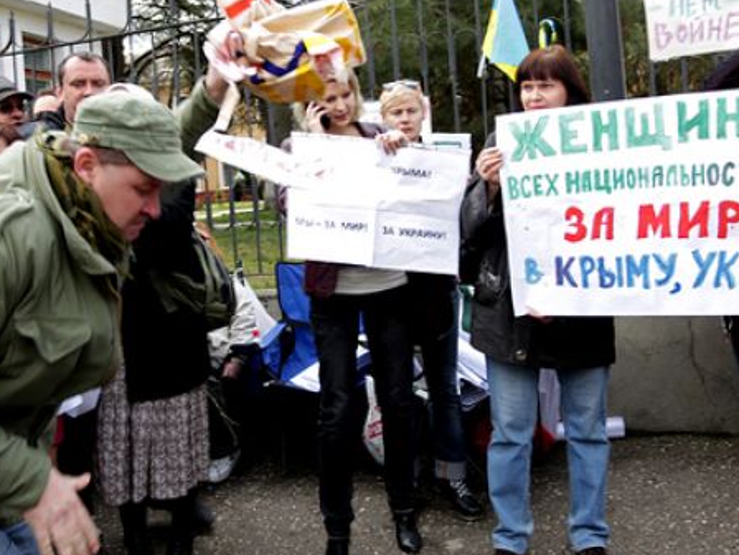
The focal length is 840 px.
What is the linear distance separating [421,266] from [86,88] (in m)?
1.63

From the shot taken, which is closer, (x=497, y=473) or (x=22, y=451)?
(x=22, y=451)

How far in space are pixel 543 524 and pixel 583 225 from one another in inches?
51.6

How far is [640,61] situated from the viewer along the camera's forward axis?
23.0ft

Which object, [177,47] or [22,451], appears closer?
[22,451]

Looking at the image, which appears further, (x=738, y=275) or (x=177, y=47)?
(x=177, y=47)

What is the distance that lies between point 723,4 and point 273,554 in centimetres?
324

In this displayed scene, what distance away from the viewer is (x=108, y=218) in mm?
1752

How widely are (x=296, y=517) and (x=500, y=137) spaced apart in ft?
6.29

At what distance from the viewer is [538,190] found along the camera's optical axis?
318 centimetres

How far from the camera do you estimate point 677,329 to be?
435 cm

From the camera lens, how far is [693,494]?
3752mm

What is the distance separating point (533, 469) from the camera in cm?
419

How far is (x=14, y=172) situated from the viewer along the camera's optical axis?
1690 millimetres

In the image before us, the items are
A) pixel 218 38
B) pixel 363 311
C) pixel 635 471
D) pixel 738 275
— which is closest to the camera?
pixel 218 38

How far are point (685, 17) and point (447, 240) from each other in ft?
5.72

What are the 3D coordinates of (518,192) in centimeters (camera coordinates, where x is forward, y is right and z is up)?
(319, 57, 33)

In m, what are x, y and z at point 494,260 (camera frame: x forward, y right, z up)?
(3.25, 0.48, 0.07)

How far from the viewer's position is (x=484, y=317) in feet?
10.6

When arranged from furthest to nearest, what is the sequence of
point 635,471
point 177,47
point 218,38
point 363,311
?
point 177,47
point 635,471
point 363,311
point 218,38

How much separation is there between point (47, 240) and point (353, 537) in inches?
93.4

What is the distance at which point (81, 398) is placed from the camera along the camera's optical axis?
9.86 ft

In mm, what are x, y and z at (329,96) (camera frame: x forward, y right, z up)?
(3333, -162, 726)
